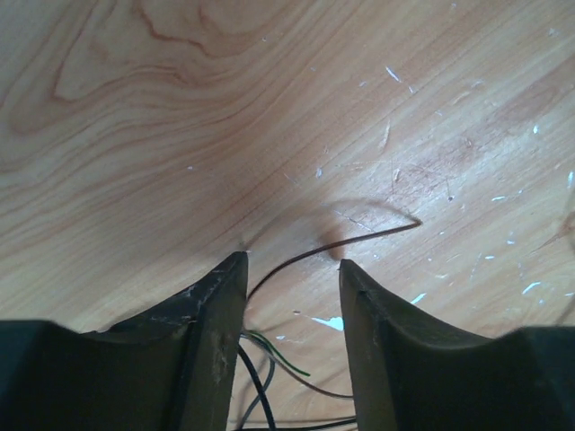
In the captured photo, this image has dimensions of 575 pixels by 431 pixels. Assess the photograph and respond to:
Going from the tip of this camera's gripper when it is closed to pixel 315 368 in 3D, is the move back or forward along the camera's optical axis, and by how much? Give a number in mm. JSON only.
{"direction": "forward", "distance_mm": 42}

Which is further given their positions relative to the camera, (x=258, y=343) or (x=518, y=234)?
(x=258, y=343)

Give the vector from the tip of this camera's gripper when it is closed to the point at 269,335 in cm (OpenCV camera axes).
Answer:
(-1.1, 4.0, 2.7)

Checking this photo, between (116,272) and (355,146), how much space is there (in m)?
0.11

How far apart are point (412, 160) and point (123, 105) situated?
10.8 centimetres

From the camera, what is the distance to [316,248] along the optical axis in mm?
153

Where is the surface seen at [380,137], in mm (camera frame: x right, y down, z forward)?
(33, -30, 131)

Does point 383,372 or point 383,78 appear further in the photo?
point 383,78

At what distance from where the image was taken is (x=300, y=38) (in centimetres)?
11.4

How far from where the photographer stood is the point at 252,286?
161mm

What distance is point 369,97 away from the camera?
124 millimetres

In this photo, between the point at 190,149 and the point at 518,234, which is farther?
the point at 518,234

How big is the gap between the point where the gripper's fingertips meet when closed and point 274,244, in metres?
0.01

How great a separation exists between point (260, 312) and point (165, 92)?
0.10m

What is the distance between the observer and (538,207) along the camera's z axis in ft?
0.49

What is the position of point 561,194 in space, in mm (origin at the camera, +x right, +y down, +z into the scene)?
(115, -10, 148)

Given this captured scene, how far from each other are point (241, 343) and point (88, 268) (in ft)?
0.26

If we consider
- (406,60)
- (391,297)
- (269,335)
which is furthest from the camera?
(269,335)

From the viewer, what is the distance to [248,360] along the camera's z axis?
0.18 m

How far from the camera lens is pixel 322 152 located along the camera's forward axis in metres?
0.13

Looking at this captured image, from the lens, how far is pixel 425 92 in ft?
0.41

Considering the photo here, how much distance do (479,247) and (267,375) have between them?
127mm

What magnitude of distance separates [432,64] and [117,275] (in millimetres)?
151

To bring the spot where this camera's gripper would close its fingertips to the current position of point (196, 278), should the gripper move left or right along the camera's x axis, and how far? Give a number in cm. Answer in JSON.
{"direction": "left", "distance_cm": 4.2}

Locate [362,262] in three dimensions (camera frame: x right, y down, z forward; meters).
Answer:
(0.031, 0.020, 0.159)

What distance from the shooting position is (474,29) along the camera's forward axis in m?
0.12

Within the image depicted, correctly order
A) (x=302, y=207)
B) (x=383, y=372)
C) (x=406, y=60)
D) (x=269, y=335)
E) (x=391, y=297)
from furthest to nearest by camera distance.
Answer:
(x=269, y=335) > (x=302, y=207) > (x=406, y=60) > (x=391, y=297) > (x=383, y=372)
